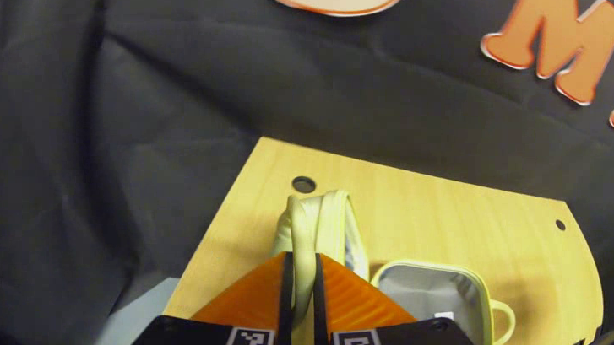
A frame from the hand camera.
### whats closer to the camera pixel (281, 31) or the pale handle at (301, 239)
pale handle at (301, 239)

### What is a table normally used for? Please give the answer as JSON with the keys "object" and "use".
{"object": "table", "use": "supporting things placed on its surface"}

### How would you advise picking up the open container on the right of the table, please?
Grip its side handle gently and keep it level

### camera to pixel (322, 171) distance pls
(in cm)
68.6

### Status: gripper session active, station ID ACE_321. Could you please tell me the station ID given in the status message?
ACE_321

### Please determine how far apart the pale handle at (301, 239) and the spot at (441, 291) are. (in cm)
40.4

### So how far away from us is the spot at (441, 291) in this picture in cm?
40.3

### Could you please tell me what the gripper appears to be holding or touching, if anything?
A pale yellow strip or handle

